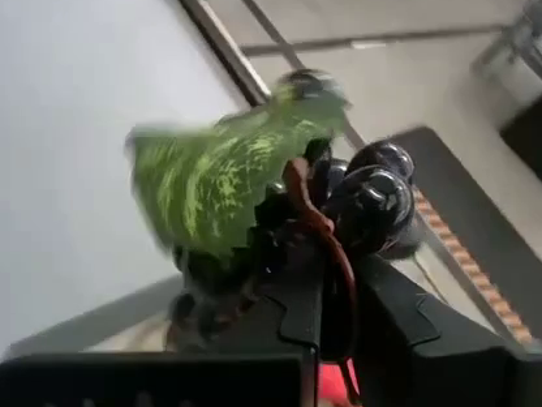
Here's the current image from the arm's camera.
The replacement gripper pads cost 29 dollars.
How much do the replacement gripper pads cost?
29 dollars

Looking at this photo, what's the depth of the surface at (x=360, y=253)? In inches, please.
3.8 inches

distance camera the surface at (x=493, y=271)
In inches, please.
77.7 inches

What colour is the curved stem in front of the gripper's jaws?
Reddish brown

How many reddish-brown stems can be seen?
One

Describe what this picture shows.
A dark gripper is close to a bunch of shiny, dark round objects with a stem, next to a blurry green leaf-like item, with a pale surface and a tiled floor behind.

